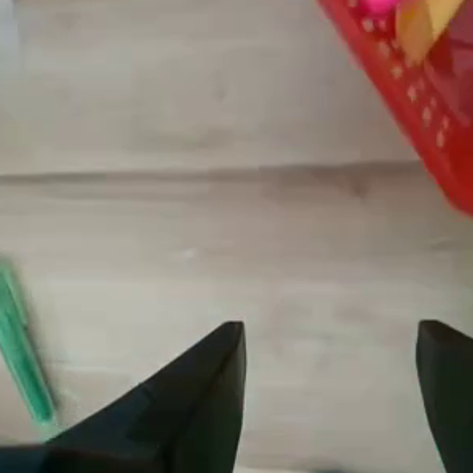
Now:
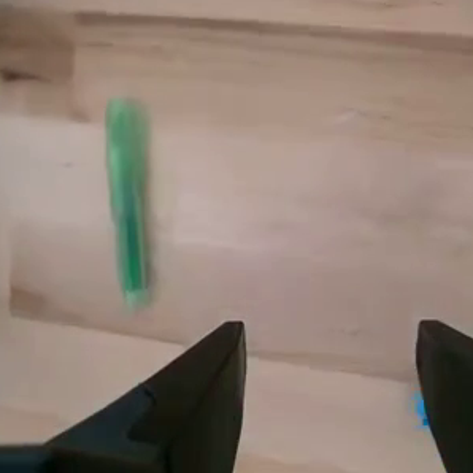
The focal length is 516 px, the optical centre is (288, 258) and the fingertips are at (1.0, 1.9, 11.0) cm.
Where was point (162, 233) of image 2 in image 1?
[59, 365]
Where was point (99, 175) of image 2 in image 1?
out of view
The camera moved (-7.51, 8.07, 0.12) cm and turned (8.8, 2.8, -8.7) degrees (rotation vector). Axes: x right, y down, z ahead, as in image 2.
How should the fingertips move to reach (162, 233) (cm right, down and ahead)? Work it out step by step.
Same point in image 1: (59, 365)
Lens distortion: small
Corrected for the turn = (59, 365) rotated by (-8.8, -2.8, 8.7) degrees = (-3, 413)
Disparity in y = 413 − 233 = 180 px
Pixels from centre = 413 − 258 = 155 px
Depth = (focal length × move down − pixels from centre × move ahead) ÷ disparity = (516 × 8.07 − 155 × 0.12) ÷ 180 = (4164.12 − 18.6) ÷ 180 = 4145.52 ÷ 180 = 23.0 cm
Right of the camera = (x − centre x) × depth ÷ focal length = (162 − 288) × 23.0 ÷ 516 = -5.6 cm
Down from the camera = (y − centre y) × depth ÷ focal length = (233 − 258) × 23.0 ÷ 516 = -1.1 cm
From the fingertips = (right, down, depth) − fingertips = (-5.6, -1.1, 23.0) − (1.0, 1.9, 11.0) = (-6.6, -3.0, 12.0) cm
If I closed now, would that point be between the fingertips? no
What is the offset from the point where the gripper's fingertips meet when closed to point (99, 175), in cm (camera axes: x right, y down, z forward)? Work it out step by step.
Same point in image 1: out of view, so can't triangulate
Depth ≈ 22.8 cm
Right of the camera = (x − centre x) × depth ÷ focal length = (99 − 288) × 22.8 ÷ 516 = -8.4 cm
Down from the camera = (y − centre y) × depth ÷ focal length = (175 − 258) × 22.8 ÷ 516 = -3.7 cm
From the fingertips = (right, down, depth) − fingertips = (-8.4, -3.7, 22.8) − (1.0, 1.9, 11.0) = (-9.4, -5.6, 11.8) cm
If I closed now, would that point be between the fingertips? no
